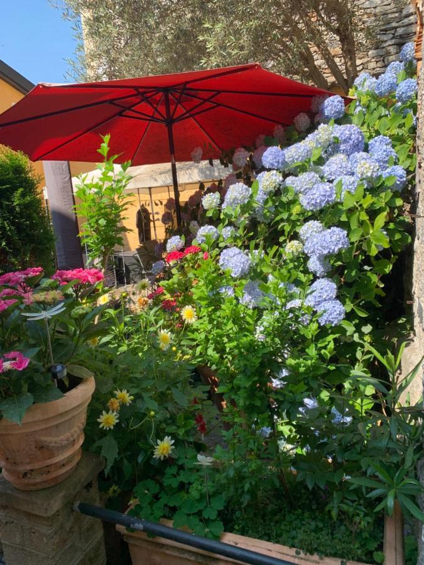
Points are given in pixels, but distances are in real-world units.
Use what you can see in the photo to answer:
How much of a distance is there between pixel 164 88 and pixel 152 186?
3.83 meters

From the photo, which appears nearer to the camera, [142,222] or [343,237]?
[343,237]

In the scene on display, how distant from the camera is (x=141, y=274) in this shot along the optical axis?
4.02m

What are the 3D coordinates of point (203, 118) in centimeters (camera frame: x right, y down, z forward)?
(-8, -156, 434)

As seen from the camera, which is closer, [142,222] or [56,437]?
[56,437]

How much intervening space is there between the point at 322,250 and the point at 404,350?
2.58ft

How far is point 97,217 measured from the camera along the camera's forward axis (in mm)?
2738

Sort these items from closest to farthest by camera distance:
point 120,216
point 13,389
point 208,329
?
point 13,389 < point 208,329 < point 120,216

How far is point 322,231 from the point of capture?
2.51 m

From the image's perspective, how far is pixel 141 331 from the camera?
224 cm

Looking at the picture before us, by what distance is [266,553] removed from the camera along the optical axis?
58.2 inches

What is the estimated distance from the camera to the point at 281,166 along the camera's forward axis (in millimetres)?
2965

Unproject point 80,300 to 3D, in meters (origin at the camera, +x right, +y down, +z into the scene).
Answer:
(-0.56, 0.08, 1.93)

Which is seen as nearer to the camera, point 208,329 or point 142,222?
point 208,329

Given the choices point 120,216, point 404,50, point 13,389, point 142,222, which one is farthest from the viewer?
point 142,222

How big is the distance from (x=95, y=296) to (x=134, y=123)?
2694 millimetres

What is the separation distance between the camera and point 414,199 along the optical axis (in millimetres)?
2809

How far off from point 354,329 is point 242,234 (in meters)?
0.91

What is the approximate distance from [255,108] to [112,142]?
1.56 m

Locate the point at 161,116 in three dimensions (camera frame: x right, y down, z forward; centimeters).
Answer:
(-42, -139, 379)

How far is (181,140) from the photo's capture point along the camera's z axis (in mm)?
4754

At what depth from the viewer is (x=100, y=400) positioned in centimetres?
183

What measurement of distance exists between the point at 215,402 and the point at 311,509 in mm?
1321
